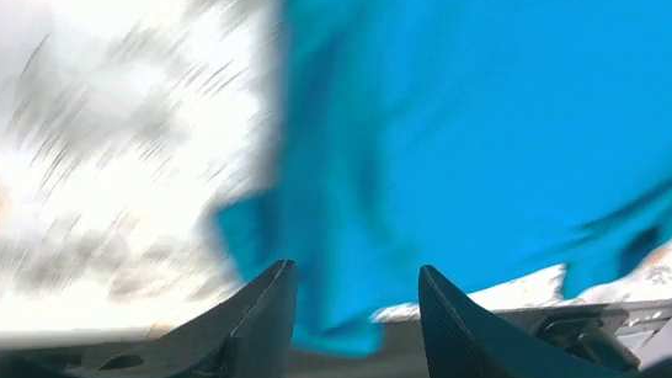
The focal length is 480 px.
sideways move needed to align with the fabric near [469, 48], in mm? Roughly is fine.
50mm right
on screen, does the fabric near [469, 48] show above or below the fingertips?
above
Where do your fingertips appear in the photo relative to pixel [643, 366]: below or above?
above
